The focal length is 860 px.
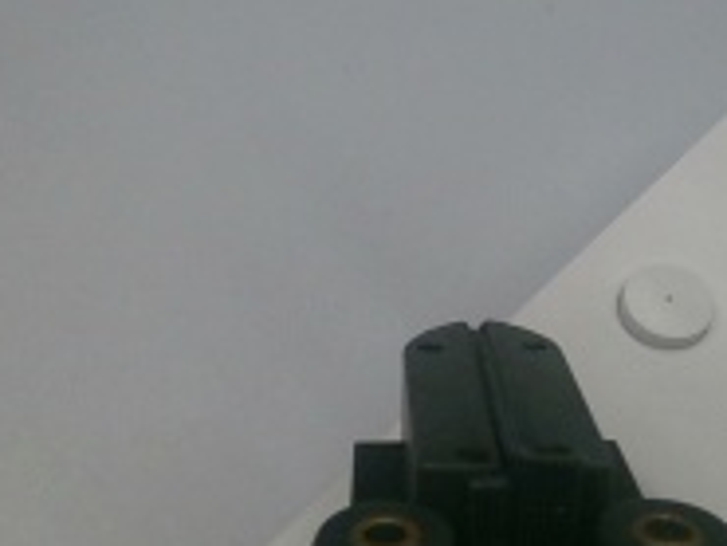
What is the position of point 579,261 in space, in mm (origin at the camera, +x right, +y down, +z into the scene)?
(35, -2, 137)

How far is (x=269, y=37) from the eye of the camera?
22.1cm

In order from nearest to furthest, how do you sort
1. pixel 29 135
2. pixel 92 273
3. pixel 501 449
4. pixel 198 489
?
pixel 501 449
pixel 198 489
pixel 92 273
pixel 29 135

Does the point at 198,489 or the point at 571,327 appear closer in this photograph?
the point at 571,327

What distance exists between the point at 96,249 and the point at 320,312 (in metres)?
0.051

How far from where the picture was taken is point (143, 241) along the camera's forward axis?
18.3cm

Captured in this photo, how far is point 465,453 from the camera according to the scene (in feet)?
0.257

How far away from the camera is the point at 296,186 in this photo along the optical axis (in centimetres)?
19.1

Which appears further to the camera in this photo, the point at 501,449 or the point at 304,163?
the point at 304,163

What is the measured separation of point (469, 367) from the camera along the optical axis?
0.097 metres

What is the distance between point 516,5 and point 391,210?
76 mm

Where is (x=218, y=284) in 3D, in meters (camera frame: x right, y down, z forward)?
(-0.030, 0.003, 0.175)

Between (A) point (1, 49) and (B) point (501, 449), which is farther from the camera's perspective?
(A) point (1, 49)

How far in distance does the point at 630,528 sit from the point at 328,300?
0.354 feet

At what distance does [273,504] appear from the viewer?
0.147 meters

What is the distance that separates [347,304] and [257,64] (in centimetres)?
7.5

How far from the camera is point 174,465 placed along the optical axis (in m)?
0.152

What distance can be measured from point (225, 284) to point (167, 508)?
48 millimetres

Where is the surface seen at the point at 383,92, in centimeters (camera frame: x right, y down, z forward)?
(0.5, -4.3, 20.8)

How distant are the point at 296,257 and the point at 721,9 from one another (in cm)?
13.1

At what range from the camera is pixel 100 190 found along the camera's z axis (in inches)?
7.55

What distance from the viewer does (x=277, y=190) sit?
7.49 inches

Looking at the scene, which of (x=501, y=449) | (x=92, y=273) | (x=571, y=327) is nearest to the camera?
(x=501, y=449)
